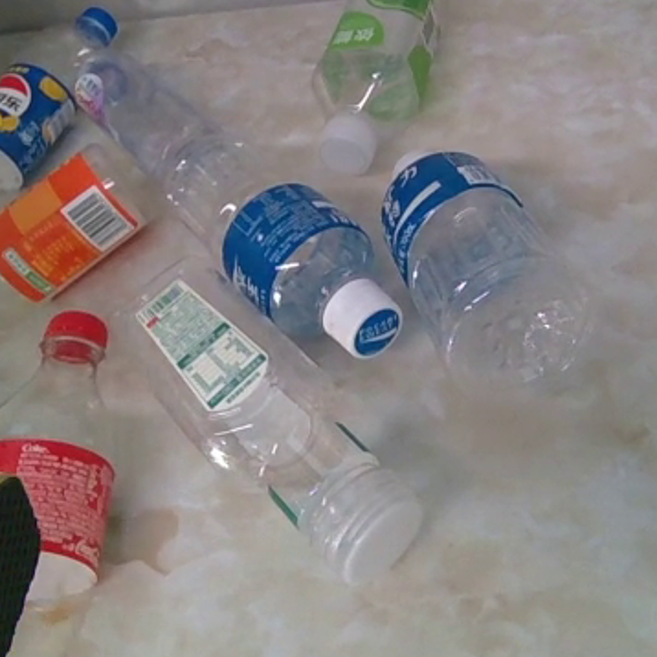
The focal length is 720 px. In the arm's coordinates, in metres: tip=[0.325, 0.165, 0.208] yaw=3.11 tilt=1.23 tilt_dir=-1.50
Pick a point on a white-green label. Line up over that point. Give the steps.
White-green label: at (222, 366)
Going straight down, the gripper lands: below the picture
Gap right in the picture ≈ -0.109 m
Gap up in the picture ≈ 0.129 m
Picture right, in the arm's axes = (cos(yaw), sin(yaw)) = (cos(3.11), sin(3.11)) = (-1.000, 0.032)
Picture up, in the arm's axes = (-sin(yaw), cos(yaw)) = (-0.032, -1.000)
Move = gap right · picture right + gap up · picture up = -0.109 · (-1.000, 0.032) + 0.129 · (-0.032, -1.000) = (0.105, -0.132) m
Target = tip + move = (0.325, 0.165) + (0.105, -0.132) = (0.430, 0.033) m
Distance to move = √(0.105² + (-0.132)²) = 0.169 m
Lined up before moving (within 0.02 m)? 0.169 ≥ 0.02, so no
